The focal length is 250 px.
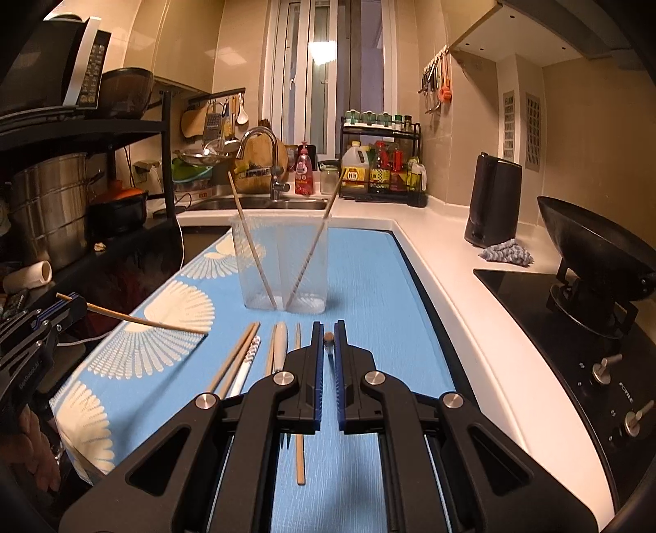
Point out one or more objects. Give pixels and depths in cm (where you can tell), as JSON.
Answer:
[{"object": "rag", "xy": [506, 251], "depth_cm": 49.0}, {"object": "clear plastic container", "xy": [282, 267]}, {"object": "stove", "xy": [526, 301], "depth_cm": 32.6}, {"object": "kettle", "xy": [494, 201], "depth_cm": 51.2}]

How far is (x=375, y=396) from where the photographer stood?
0.069 m

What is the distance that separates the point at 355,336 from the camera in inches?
13.84

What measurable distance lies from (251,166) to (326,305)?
3.131 ft

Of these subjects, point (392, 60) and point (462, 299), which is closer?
point (462, 299)

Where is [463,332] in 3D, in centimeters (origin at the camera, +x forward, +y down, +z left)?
(27.7, 8.0, -17.0)

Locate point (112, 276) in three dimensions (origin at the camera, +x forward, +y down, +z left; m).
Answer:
(0.587, 0.027, 0.692)

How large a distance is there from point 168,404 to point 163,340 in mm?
125

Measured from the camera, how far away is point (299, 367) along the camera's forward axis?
0.086 metres

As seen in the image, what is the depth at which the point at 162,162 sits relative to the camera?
0.716 meters

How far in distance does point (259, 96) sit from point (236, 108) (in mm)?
148

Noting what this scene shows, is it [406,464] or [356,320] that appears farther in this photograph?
[356,320]

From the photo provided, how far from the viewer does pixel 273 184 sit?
1.202m

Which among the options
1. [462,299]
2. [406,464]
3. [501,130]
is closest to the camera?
[406,464]

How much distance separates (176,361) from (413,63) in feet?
5.279

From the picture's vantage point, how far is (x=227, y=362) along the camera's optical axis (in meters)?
0.287

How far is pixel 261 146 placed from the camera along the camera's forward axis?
1.221 metres

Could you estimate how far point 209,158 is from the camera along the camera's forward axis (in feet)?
3.545
